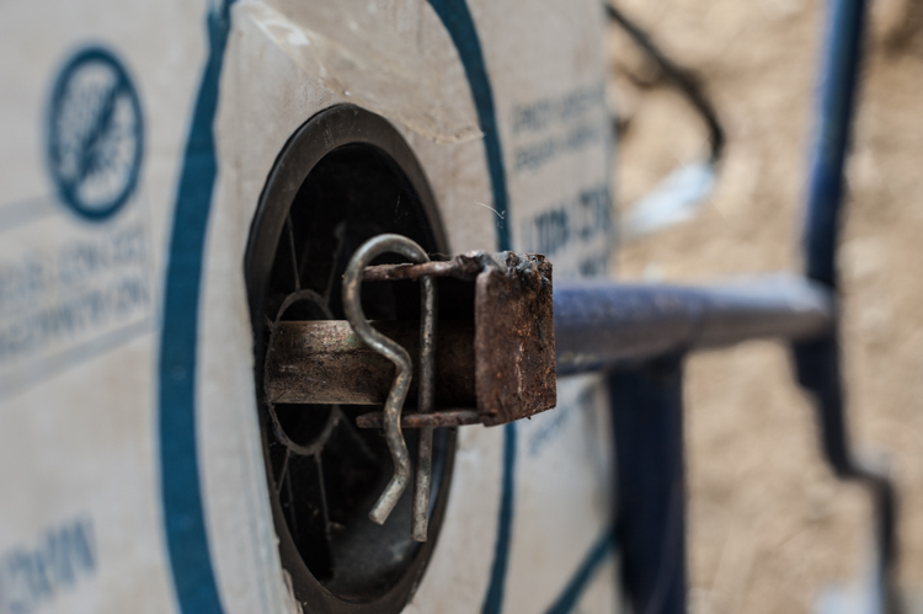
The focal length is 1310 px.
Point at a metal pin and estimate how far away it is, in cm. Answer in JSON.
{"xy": [400, 377], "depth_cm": 31.7}
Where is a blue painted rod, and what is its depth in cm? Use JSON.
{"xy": [679, 316], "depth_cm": 54.8}
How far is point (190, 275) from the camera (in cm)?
31.4
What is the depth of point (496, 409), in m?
0.306
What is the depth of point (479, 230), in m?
0.459
